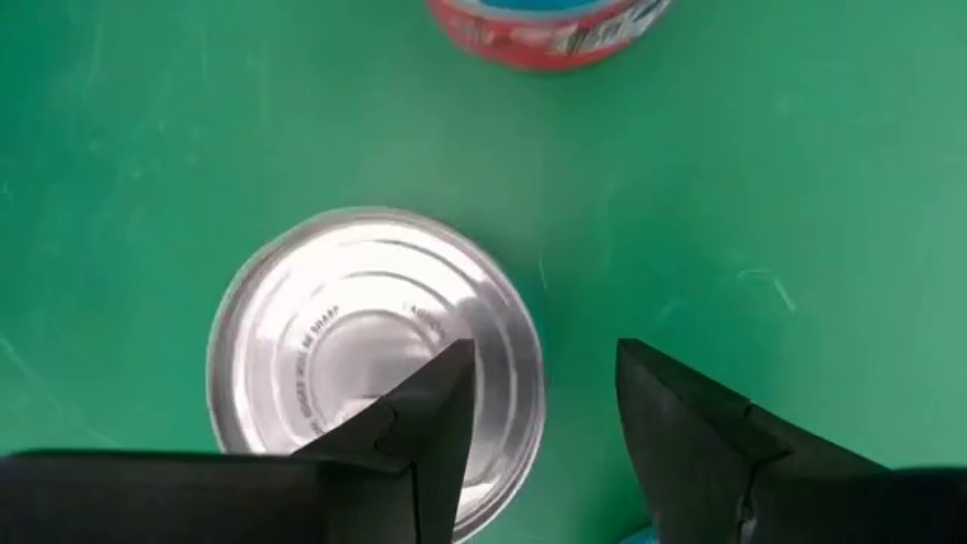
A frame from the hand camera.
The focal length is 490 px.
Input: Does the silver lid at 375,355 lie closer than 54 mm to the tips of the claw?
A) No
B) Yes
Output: B)
